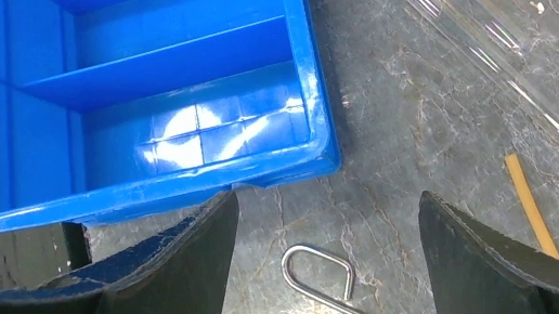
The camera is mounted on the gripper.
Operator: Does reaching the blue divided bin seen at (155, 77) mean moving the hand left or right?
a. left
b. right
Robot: a
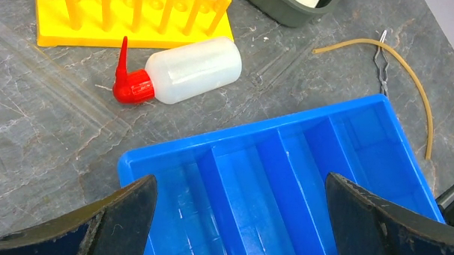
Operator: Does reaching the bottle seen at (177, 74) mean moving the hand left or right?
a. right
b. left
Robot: b
